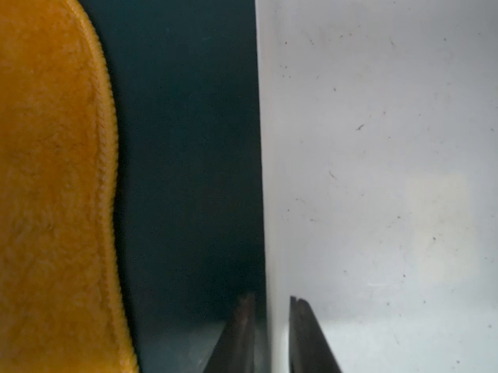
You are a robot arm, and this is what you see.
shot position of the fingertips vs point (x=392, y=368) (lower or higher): higher
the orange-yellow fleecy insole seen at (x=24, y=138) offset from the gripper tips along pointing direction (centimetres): 5.0
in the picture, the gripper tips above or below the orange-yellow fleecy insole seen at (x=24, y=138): below
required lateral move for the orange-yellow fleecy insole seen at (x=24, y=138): left
